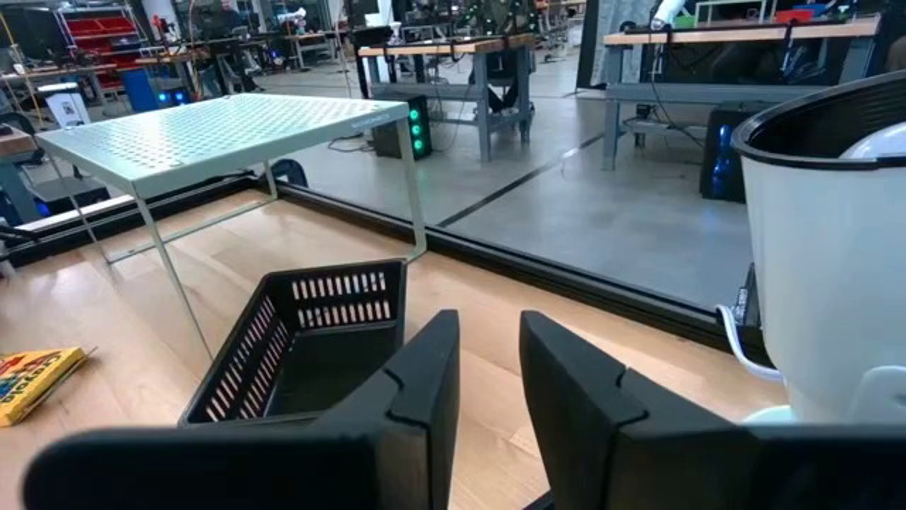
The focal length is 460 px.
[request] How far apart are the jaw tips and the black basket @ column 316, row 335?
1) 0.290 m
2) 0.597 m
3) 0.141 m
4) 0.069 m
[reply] 1) 0.290 m
